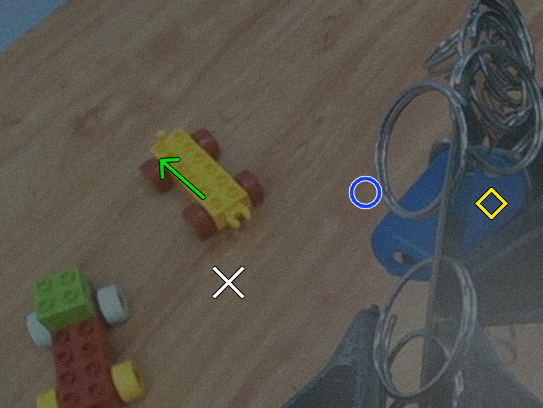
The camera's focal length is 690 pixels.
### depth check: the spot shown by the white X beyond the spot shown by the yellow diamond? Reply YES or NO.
YES

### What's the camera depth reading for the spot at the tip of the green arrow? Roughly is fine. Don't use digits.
five hundred eighty-three millimetres

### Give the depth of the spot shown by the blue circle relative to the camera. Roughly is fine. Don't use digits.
five hundred fifty-nine millimetres

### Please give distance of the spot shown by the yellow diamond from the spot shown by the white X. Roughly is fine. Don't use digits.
four hundred four millimetres

